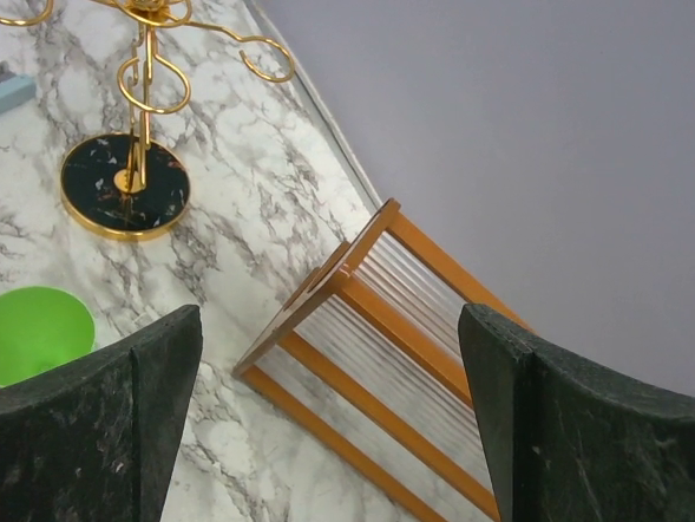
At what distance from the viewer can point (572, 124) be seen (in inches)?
21.35

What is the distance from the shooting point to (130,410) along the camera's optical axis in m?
0.099

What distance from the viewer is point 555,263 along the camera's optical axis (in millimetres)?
615

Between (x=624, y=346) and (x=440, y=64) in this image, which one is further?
(x=440, y=64)

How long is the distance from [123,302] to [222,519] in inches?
10.59

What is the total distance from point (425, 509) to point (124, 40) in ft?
2.648

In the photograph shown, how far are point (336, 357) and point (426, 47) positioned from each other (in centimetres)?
46.0

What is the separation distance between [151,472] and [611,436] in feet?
0.320

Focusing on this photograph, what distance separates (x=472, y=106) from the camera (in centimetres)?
63.7

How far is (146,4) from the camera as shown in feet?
1.231

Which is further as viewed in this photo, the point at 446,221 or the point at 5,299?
the point at 446,221

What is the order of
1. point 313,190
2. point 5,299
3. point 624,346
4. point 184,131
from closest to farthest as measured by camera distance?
1. point 5,299
2. point 624,346
3. point 184,131
4. point 313,190

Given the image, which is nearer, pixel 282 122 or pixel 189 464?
pixel 189 464

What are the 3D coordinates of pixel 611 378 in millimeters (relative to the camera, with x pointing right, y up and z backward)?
(49, -22, -86)

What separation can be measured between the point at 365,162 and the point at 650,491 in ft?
2.618

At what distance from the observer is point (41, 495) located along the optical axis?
7.1 cm

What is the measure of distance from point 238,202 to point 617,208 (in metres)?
0.501

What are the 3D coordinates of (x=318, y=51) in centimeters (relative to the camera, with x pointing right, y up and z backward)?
(-5.4, 38.1, -83.8)

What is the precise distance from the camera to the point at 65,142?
604 mm

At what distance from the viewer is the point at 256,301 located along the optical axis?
63.2 centimetres

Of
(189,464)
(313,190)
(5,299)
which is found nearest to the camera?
(5,299)

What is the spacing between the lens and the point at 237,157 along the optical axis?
0.720m

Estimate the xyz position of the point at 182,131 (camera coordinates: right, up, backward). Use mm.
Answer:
(-248, 194, -695)
